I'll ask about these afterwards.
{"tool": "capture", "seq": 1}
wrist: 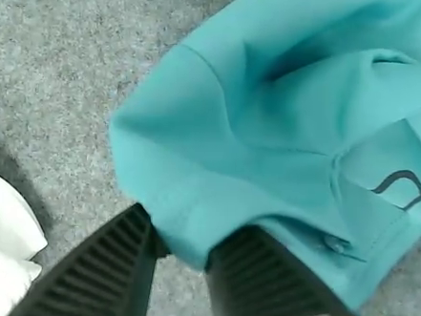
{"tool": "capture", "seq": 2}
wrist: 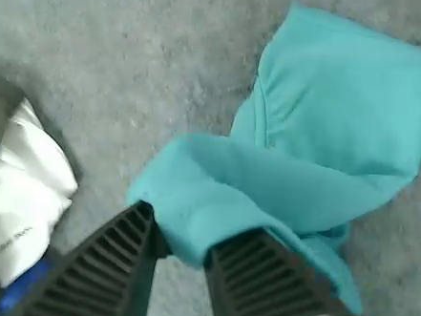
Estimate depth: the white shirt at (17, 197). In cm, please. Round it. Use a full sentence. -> The white shirt at (17, 197) lies at roughly 28 cm from the camera.
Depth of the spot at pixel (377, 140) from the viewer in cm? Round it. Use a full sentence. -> The distance from the camera to the spot at pixel (377, 140) comes out to 26 cm.
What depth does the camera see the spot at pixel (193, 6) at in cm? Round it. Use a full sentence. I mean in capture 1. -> In camera coordinates, the spot at pixel (193, 6) has a depth of 20 cm.
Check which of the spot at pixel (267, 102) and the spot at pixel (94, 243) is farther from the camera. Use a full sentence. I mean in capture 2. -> Out of the spot at pixel (267, 102) and the spot at pixel (94, 243), the one further from the camera is the spot at pixel (267, 102).
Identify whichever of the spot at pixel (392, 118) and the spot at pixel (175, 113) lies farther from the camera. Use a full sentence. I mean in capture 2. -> Given the spot at pixel (392, 118) and the spot at pixel (175, 113), the farther one from the lens is the spot at pixel (175, 113).
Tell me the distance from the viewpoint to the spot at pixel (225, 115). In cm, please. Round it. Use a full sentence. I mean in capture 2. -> The distance from the camera to the spot at pixel (225, 115) comes out to 30 cm.
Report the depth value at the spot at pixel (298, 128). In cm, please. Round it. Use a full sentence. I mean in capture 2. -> The estimated depth of the spot at pixel (298, 128) from the camera is 27 cm.
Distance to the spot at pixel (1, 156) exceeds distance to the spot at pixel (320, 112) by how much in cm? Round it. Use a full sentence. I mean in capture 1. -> How much farther the spot at pixel (1, 156) is than the spot at pixel (320, 112) from the camera: 6 cm.
